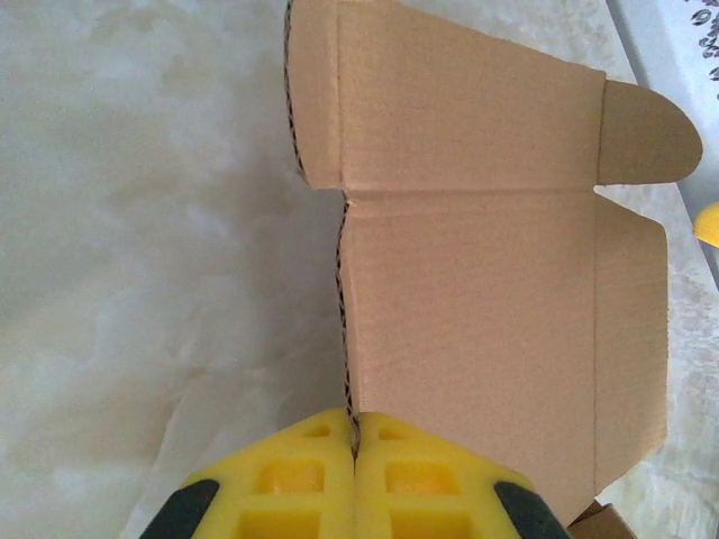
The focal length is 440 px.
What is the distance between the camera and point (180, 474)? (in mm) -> 141 mm
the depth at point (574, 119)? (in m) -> 0.165 m
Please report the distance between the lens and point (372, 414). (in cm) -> 8.8 cm
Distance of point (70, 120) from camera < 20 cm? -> Yes
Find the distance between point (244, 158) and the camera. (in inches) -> 6.6 in
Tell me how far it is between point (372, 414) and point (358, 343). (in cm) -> 2.7 cm
